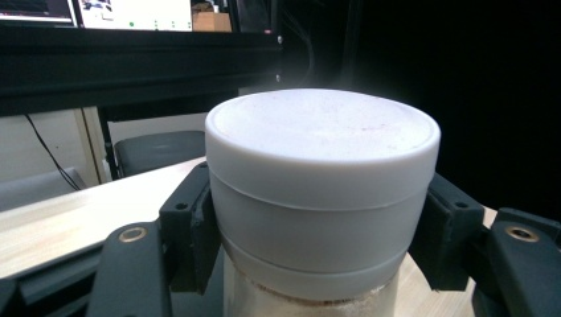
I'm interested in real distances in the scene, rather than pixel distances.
point (200, 181) / point (39, 106) distance: 0.217 meters
point (144, 193) / point (348, 248) distance: 0.462 meters
point (101, 211) / point (166, 210) distance: 0.414 meters
measured depth of point (166, 210): 0.070 meters
greater camera distance (point (256, 246), point (144, 193)): point (144, 193)
deeper of point (101, 211) and point (39, 106): point (101, 211)
point (348, 248) distance from lens: 0.062 meters
point (200, 181) range from camera: 0.084 meters
